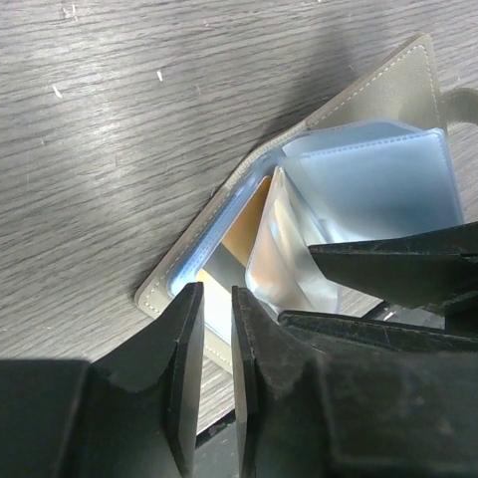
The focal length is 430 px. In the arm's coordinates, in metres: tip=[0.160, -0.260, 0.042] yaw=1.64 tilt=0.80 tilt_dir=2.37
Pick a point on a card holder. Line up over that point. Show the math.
Card holder: at (394, 95)
Where the gripper would land: (171, 266)
Gap right in the picture ≈ 0.099 m
Gap up in the picture ≈ 0.062 m
Picture right, in the arm's axes = (cos(yaw), sin(yaw)) = (cos(1.64), sin(1.64)) = (-0.069, 0.998)
Picture up, in the arm's axes = (-sin(yaw), cos(yaw)) = (-0.998, -0.069)
Move = gap right × picture right + gap up × picture up = 0.099 × (-0.069, 0.998) + 0.062 × (-0.998, -0.069) = (-0.069, 0.095) m
Target = tip + move = (0.160, -0.260) + (-0.069, 0.095) = (0.091, -0.165) m
Length of the move = √((-0.069)² + 0.095²) = 0.117 m
Already lined up (within 0.02 m)? 0.117 ≥ 0.02, so no
